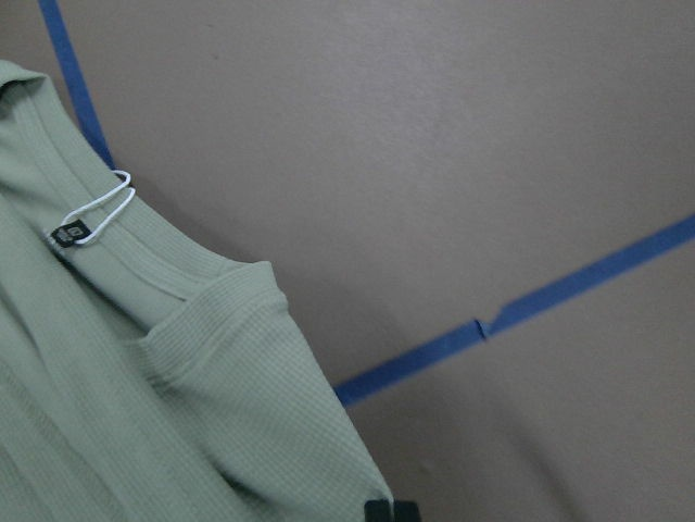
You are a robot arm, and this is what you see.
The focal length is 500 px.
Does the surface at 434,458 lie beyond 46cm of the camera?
no
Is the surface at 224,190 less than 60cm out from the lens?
yes
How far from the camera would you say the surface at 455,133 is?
That's 23.8cm.
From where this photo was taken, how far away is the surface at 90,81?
26.7cm, roughly.
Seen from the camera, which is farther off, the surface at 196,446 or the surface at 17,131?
I'd go with the surface at 17,131.
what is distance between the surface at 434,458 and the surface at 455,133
I get 14.5cm.
